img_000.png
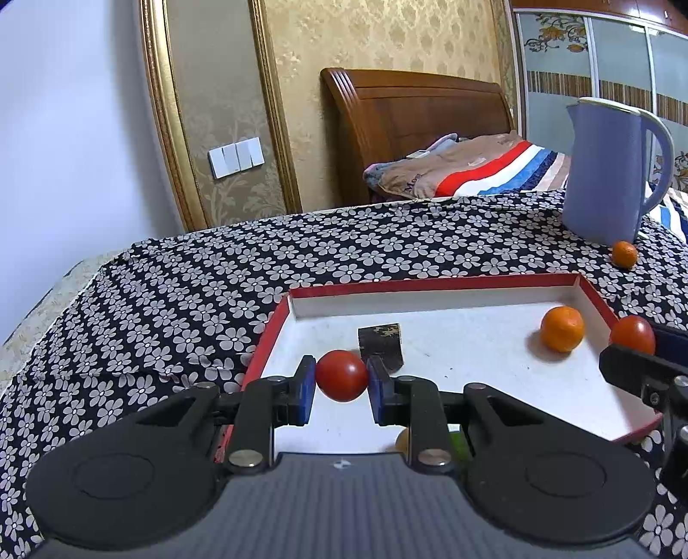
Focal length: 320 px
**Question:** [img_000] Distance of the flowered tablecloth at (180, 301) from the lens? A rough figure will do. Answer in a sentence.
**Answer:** The camera is 41 cm from the flowered tablecloth at (180, 301).

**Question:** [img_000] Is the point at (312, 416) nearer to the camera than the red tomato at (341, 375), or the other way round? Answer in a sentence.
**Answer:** The red tomato at (341, 375) is nearer the lens.

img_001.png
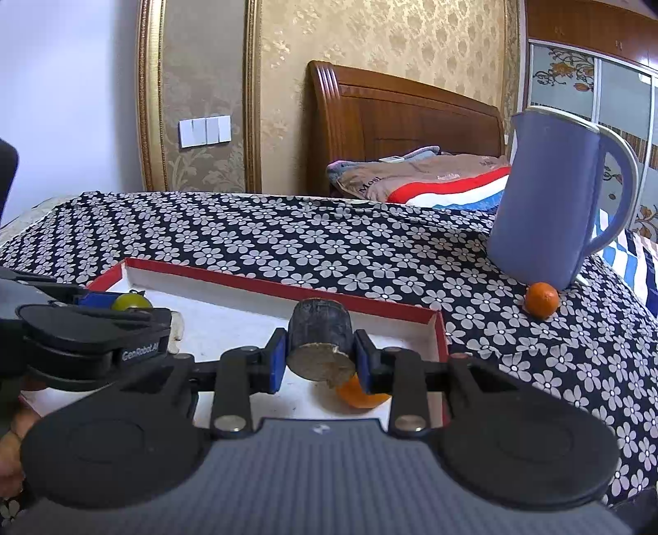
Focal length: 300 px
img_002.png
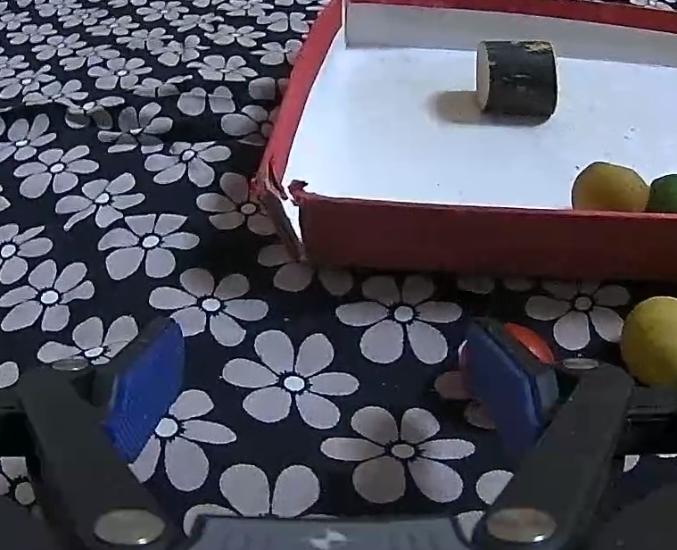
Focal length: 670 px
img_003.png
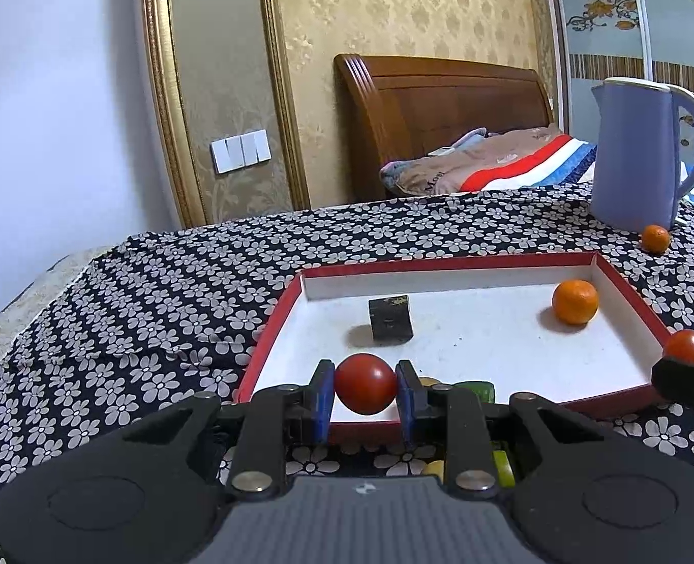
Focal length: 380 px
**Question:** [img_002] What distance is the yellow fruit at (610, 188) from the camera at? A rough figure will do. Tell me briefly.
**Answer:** Maybe 22 cm.

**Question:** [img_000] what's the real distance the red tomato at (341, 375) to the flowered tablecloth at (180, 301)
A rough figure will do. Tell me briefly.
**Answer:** Roughly 35 cm in a straight line.

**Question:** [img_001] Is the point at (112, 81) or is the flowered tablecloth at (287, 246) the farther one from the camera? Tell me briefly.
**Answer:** The point at (112, 81), by depth.

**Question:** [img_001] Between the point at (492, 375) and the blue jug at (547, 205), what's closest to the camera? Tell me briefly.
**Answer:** The point at (492, 375).

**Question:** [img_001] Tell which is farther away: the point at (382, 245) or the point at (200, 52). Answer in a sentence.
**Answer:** That's the point at (200, 52).

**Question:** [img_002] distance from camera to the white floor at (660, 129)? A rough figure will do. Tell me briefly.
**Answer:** Approximately 29 cm.

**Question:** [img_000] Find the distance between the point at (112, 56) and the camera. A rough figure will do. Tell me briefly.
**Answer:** About 57 cm.

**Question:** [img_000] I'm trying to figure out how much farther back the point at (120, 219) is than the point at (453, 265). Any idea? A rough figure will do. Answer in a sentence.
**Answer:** The gap is 39 cm.

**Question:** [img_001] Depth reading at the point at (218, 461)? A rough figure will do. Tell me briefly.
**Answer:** Somewhere near 4 cm.

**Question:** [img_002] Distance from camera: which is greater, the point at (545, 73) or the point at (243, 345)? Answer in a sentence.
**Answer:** It's the point at (545, 73).

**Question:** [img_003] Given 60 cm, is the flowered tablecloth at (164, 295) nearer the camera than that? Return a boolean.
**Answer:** True

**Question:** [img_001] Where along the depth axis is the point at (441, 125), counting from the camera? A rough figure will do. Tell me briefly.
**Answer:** Approximately 150 cm.

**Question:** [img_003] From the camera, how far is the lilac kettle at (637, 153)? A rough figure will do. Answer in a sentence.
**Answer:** It's 41 cm away.

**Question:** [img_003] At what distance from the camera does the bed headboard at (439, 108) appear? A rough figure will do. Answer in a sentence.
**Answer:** It's roughly 144 cm from the lens.

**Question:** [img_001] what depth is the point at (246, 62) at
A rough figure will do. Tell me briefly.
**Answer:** Approximately 86 cm.

